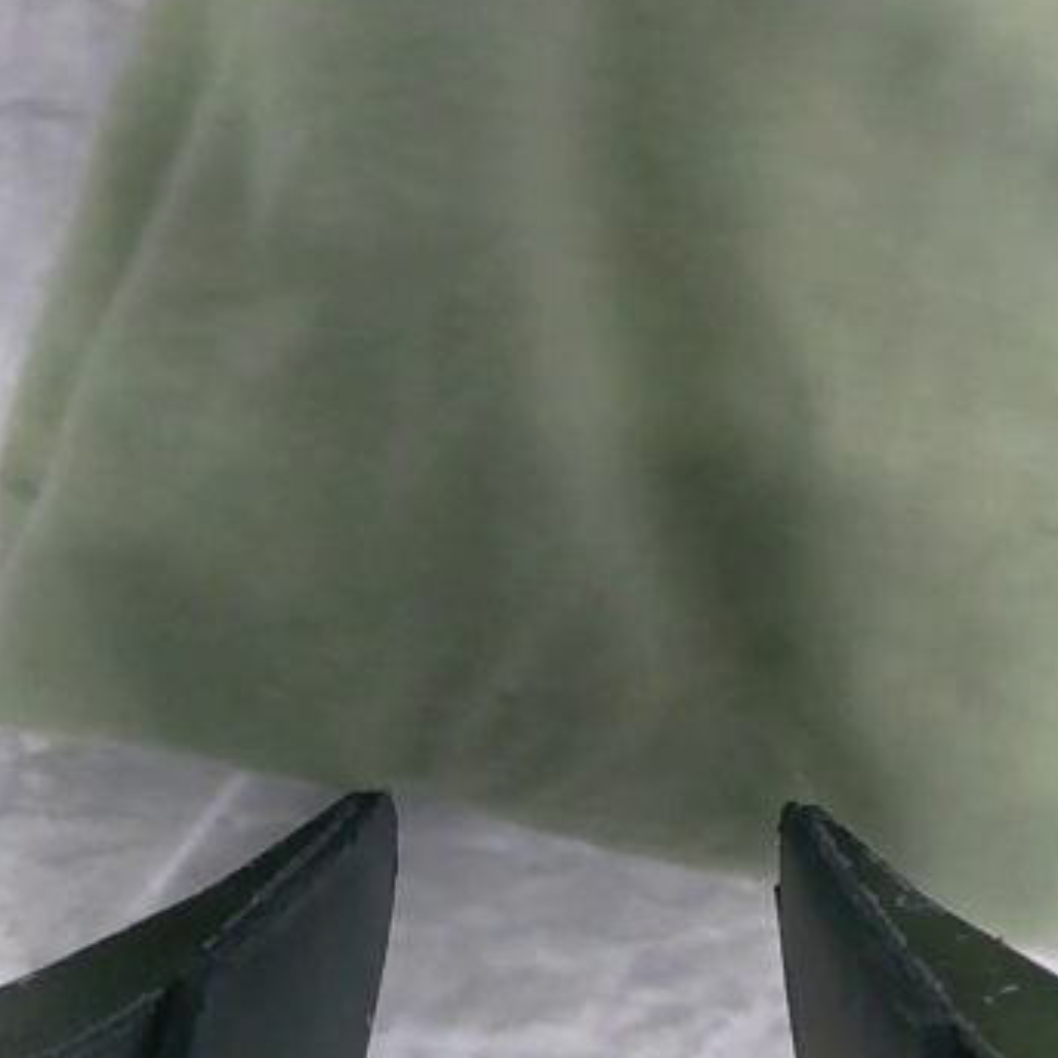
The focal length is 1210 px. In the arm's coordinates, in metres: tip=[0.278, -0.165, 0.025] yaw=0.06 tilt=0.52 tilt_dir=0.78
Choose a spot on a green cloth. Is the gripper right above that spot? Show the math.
Green cloth: at (967, 393)
Spot straight below the gripper: (583, 823)
Gap right in the picture ≈ 0.036 m
Gap up in the picture ≈ 0.055 m
Picture right, in the arm's axes = (cos(yaw), sin(yaw)) = (cos(0.06), sin(0.06)) = (0.998, 0.060)
Picture up, in the arm's axes = (-sin(yaw), cos(yaw)) = (-0.060, 0.998)
Move = gap right * picture right + gap up * picture up = 0.036 * (0.998, 0.060) + 0.055 * (-0.060, 0.998) = (0.033, 0.057) m
Goal = tip + move = (0.278, -0.165) + (0.033, 0.057) = (0.311, -0.108) m
Length of the move = sqrt(0.033^2 + 0.057^2) = 0.066 m
Lined up (within 0.02 m)? 0.066 >= 0.02, so no
